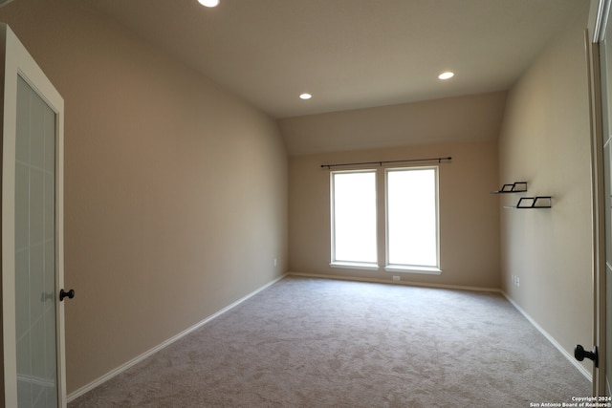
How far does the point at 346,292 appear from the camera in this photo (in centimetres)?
425

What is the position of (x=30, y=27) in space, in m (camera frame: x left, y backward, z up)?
(1.67, -1.70, 1.07)

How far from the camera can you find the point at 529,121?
308cm

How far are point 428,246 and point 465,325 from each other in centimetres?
181

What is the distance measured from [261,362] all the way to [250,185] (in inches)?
94.5

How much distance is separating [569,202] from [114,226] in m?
3.69

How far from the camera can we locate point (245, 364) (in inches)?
91.5

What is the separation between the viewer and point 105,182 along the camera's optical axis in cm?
216

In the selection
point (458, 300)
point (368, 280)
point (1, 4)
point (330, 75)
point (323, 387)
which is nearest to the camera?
point (1, 4)

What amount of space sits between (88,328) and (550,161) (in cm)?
411

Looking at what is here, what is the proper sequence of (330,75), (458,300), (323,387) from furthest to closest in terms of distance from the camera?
(458,300)
(330,75)
(323,387)

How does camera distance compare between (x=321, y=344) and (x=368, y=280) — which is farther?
(x=368, y=280)

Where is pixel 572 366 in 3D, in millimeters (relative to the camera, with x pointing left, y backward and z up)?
(-2117, -2236, -1293)

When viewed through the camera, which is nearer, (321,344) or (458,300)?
(321,344)

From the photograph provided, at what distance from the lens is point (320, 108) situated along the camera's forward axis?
14.3 ft

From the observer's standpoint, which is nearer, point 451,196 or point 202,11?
point 202,11

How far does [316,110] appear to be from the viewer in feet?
14.6

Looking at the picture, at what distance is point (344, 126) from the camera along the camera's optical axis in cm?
467

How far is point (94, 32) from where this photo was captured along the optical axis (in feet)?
6.84

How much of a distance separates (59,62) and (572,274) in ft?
13.5

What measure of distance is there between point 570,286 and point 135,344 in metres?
3.66

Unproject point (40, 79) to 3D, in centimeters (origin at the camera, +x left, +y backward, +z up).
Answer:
(111, -118, 52)

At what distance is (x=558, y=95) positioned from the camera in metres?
2.46
